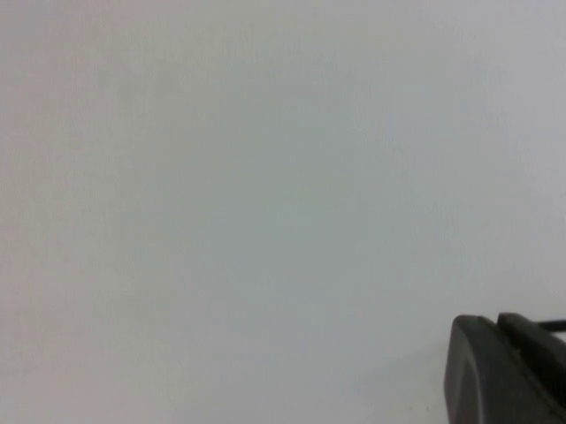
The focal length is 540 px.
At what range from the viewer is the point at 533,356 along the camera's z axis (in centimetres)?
9.5

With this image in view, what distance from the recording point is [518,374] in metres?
0.087
